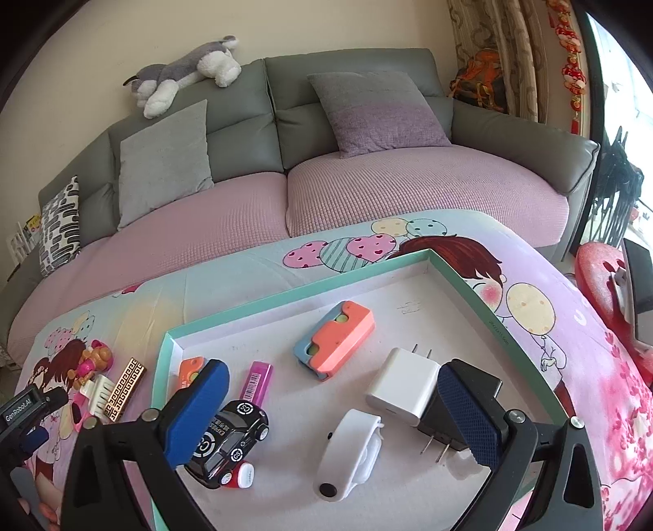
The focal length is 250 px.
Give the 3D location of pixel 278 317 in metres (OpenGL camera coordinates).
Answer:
(-0.052, -0.028, -0.245)

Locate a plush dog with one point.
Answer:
[184, 74]

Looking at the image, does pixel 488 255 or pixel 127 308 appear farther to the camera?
pixel 127 308

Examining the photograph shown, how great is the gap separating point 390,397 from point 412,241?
218mm

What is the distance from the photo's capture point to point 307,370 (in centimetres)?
20.1

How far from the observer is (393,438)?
0.490 feet

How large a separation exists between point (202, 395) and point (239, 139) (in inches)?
36.97

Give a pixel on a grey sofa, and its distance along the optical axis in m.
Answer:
(303, 130), 0.767 m

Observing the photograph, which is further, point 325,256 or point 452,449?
point 325,256

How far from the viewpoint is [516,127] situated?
57.4cm

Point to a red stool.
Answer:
(604, 278)

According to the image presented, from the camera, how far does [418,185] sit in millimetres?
464

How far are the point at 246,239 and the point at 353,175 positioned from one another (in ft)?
0.95

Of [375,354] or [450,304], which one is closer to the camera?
[375,354]

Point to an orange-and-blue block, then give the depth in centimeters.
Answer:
[335,339], 19.6 centimeters

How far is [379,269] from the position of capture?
0.25 meters

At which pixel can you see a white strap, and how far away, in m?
(351, 449), 0.110 m

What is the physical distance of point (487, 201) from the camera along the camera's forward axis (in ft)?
1.45

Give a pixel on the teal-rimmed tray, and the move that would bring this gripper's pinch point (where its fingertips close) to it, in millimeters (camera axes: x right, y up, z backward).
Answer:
(294, 294), offset (-36, 31, -109)

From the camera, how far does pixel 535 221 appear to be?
46.1 centimetres

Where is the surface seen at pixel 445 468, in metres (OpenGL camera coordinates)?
(0.076, -0.121, -0.124)

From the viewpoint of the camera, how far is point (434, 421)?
0.13 meters

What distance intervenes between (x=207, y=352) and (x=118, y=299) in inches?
11.08
